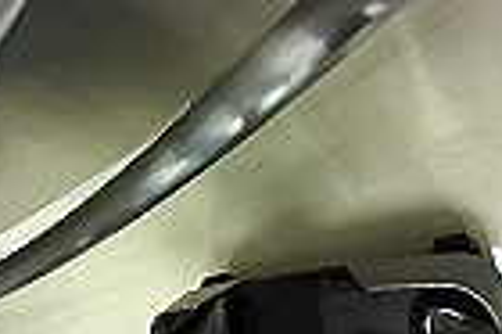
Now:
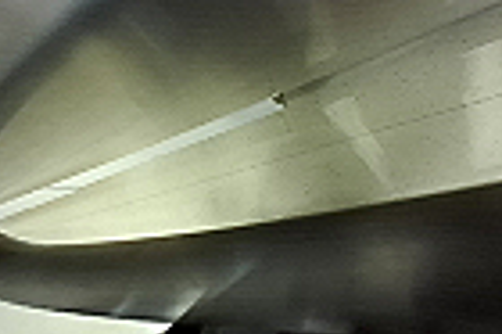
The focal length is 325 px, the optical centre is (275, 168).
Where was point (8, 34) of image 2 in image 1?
out of view
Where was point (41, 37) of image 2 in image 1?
out of view
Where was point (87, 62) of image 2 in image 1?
out of view
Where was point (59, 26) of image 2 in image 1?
out of view
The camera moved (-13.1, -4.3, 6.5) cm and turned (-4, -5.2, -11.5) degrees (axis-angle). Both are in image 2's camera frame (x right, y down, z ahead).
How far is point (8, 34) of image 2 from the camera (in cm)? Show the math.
Match in image 1: out of view, so can't triangulate
Estimated depth ≈ 17.6 cm
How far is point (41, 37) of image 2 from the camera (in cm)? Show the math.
Match in image 1: out of view, so can't triangulate
Estimated depth ≈ 18.0 cm
